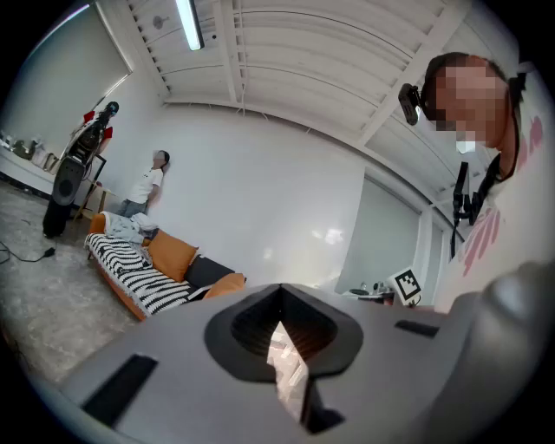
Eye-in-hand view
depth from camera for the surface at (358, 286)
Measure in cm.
around 135.2 centimeters
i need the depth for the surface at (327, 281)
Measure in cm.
around 121.6 centimeters
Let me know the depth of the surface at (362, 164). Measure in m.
around 1.553 meters
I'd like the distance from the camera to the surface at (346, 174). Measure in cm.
around 148.8 centimeters
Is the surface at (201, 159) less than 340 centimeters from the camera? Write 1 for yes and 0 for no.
1
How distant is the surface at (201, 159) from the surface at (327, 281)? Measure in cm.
around 200.5 centimeters
